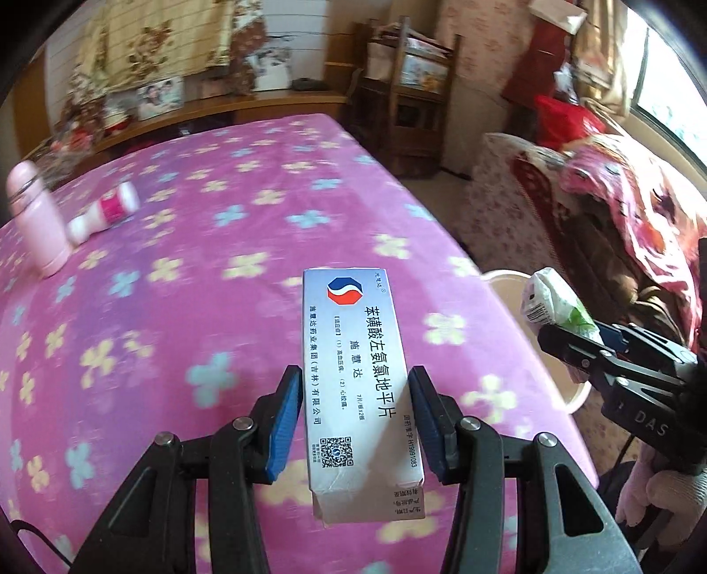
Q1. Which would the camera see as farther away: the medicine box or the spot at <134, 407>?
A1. the spot at <134, 407>

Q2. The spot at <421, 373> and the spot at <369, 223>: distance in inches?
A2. 9.0 inches

